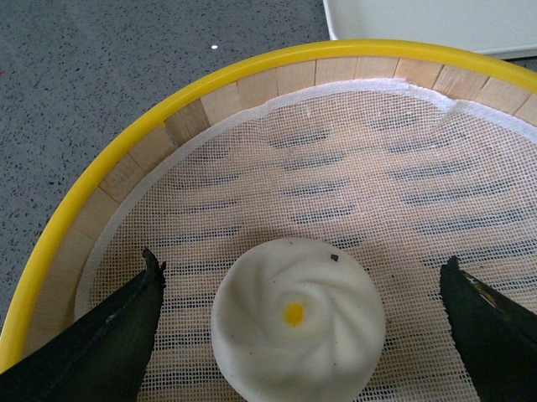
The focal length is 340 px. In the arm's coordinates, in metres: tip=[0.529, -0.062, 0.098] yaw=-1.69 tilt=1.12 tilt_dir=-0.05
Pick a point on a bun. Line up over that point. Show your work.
Bun: at (298, 322)
Where the gripper would land: (297, 277)
Offset right in the image ≈ 0.000 m
Offset up in the image ≈ -0.014 m
Image right, in the arm's axes = (cos(yaw), sin(yaw)) = (cos(-1.69), sin(-1.69)) = (-0.119, -0.993)
Image up, in the arm's axes = (-sin(yaw), cos(yaw)) = (0.993, -0.119)
Move = offset right × image right + offset up × image up = 0.000 × (-0.119, -0.993) + (-0.014) × (0.993, -0.119) = (-0.014, 0.002) m
Target = tip + move = (0.529, -0.062) + (-0.014, 0.002) = (0.515, -0.060) m
Distance to move = √((-0.014)² + 0.002²) = 0.014 m
Lined up before moving (within 0.02 m)? 0.014 < 0.02, so yes
